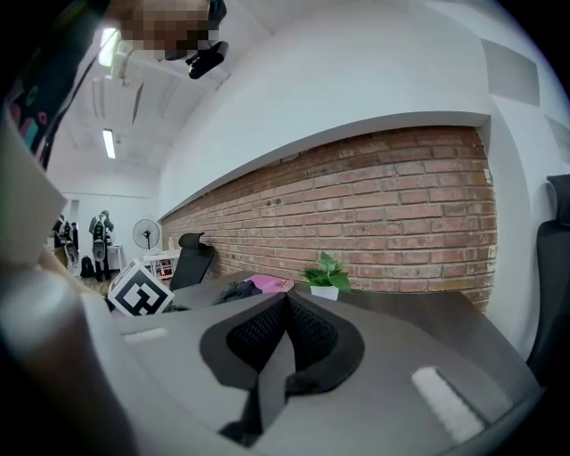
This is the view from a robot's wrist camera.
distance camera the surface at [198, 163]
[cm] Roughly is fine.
approx. 109 cm
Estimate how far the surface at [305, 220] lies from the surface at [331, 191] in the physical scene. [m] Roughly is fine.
approx. 0.19 m
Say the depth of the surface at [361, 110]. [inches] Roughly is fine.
approx. 14 in
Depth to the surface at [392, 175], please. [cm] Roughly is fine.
approx. 44 cm
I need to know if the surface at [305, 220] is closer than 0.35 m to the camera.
nope
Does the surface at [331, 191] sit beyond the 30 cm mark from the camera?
yep
